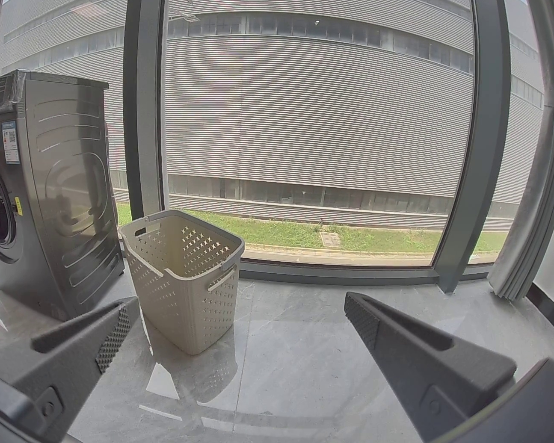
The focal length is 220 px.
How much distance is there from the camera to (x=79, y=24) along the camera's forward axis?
54.4cm

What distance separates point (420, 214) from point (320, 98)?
2.378ft

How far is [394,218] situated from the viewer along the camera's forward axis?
3.344ft

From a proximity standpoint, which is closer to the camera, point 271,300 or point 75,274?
point 75,274

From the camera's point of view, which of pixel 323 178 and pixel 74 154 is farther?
pixel 323 178

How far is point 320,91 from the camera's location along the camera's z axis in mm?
772

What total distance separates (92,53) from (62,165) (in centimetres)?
67.5

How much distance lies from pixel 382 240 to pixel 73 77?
1413 millimetres

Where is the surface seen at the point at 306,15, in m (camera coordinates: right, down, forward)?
(0.143, -0.769, 0.631)

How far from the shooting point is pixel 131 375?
20.83 inches

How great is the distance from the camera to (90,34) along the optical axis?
1.907ft

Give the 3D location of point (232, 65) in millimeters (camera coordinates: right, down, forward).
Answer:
(-157, -596, 712)

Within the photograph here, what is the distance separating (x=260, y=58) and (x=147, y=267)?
0.829 m

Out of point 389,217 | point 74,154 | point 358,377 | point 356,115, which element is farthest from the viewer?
point 389,217

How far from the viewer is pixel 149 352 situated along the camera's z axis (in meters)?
0.615

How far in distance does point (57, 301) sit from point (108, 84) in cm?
81.7

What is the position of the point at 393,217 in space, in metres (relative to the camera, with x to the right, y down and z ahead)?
(0.554, -0.005, 1.017)

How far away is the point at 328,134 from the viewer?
0.847 metres

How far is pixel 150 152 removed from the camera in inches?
30.91

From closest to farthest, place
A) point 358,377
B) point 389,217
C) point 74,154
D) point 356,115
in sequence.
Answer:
point 74,154 → point 358,377 → point 356,115 → point 389,217

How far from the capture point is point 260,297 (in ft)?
3.118

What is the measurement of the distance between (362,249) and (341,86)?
0.742 metres

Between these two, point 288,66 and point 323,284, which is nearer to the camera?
point 288,66
